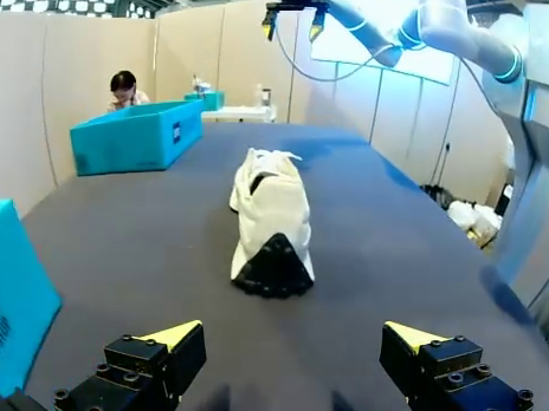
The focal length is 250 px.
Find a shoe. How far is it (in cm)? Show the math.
Pixel: (271, 263)
Endpoints: (239, 225), (309, 225)
Span in pixels = 309 - 239 = 70 px
Physical span: about 6.9 cm
Depth = focal length * physical span / span in pixels = 250 * 6.9 / 70 = 24.6 cm
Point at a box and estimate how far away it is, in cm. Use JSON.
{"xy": [214, 100], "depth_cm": 176.0}
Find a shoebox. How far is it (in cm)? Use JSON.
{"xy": [137, 137], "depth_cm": 47.0}
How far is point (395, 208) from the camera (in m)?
0.47
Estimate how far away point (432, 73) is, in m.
1.26
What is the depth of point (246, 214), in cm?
23.8
